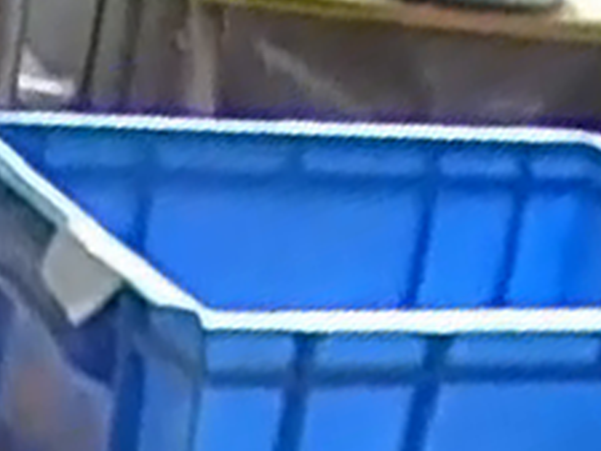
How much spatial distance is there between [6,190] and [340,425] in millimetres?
179

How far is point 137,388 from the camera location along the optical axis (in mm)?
716

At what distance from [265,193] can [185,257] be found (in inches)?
1.89

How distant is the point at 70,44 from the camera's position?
244.7 cm

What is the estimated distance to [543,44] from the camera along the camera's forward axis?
92.61 inches

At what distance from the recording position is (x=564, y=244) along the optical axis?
3.385 feet

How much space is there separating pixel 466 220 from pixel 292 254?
100 millimetres

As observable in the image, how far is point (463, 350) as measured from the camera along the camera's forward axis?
71.9 centimetres

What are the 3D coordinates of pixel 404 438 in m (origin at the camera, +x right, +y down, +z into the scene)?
(0.036, 0.074, 0.724)

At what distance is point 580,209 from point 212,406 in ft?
1.255

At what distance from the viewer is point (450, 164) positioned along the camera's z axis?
1.008m

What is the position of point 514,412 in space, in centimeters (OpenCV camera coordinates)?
(7.4, 6.5, 73.9)

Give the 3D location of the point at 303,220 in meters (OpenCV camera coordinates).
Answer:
(0.001, -0.002, 0.966)

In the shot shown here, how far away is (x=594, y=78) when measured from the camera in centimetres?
238.0

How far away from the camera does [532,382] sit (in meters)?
0.739

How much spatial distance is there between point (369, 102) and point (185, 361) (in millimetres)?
1706

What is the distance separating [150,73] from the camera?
2473 millimetres
